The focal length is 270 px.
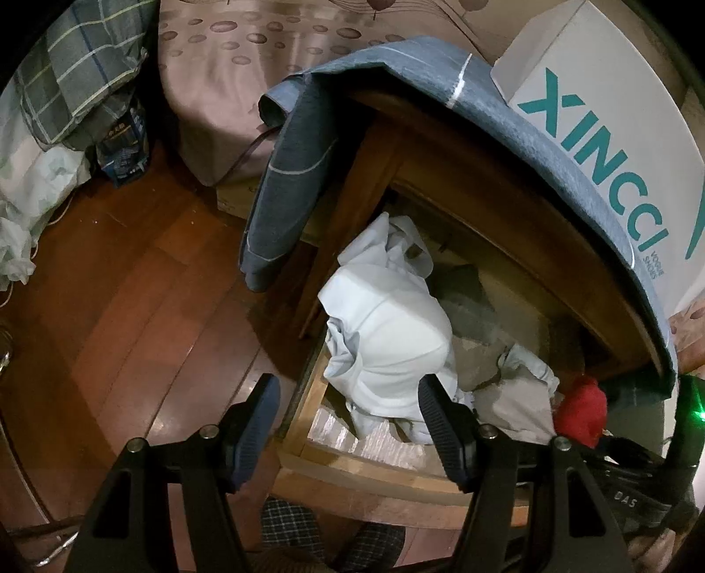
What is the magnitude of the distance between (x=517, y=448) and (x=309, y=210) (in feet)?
0.681

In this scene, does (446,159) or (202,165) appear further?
(202,165)

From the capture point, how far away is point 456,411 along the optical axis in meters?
0.084

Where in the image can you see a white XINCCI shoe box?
[617, 154]

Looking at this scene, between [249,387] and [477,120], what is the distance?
0.498m

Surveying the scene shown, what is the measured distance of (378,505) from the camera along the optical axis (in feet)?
0.330

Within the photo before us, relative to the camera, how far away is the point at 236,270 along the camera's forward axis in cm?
53.7

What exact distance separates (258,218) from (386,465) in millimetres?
243

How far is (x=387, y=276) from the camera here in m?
0.193

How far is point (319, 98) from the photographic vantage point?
0.304 feet

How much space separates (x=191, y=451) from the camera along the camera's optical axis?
2.40 inches

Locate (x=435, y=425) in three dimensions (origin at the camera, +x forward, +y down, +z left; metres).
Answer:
(0.089, 0.045, -0.033)

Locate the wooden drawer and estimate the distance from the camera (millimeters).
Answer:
(309, 388), 174 millimeters

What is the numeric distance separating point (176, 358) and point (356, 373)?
0.422m

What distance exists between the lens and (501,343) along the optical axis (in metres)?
0.324

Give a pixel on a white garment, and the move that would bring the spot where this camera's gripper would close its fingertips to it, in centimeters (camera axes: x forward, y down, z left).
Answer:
[388,348], offset (5.8, -0.3, -2.9)

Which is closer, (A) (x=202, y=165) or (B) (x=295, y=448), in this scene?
(B) (x=295, y=448)

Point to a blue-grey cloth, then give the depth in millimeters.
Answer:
[287,185], 157 millimeters

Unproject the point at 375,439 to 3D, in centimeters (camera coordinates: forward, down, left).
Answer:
(23.4, 12.9, -2.6)

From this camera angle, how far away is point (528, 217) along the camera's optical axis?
0.475 ft
